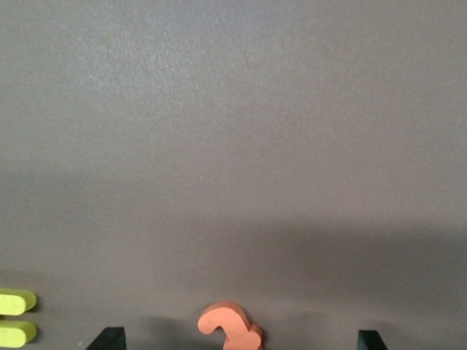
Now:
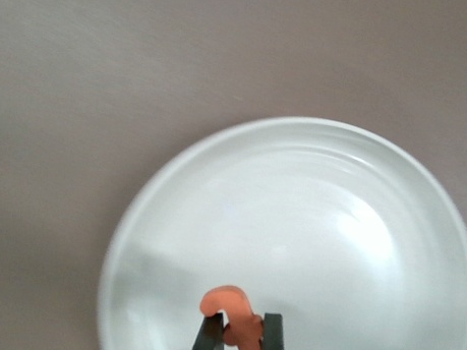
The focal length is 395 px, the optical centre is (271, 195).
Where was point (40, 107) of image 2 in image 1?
[387, 50]
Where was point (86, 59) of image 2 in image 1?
out of view
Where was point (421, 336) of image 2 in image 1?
out of view
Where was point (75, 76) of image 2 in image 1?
out of view
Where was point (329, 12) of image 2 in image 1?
out of view
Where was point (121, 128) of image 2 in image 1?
out of view
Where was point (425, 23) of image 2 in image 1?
out of view
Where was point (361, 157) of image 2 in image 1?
out of view
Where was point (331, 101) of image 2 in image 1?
out of view
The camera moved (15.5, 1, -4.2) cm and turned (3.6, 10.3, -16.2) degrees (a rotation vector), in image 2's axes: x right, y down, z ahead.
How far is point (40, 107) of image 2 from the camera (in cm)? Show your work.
Match in image 1: (387, 50)
Lens distortion: small
With the camera's turn undone = (387, 50) rotated by (-3.6, -10.3, 16.2) degrees = (342, 109)
Disparity in x = 342 - 40 = 302 px
Pixels from centre = 342 - 271 = 71 px
Depth = (focal length × move right - pixels from centre × move ahead) / disparity = (395 × 15.5 - 71 × (-4.2)) / 302 = (6122.5 - (-298.2)) / 302 = 6420.7 / 302 = 21.3 cm
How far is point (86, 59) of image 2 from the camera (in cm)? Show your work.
Match in image 1: out of view, so can't triangulate
Estimated depth ≈ 21.1 cm
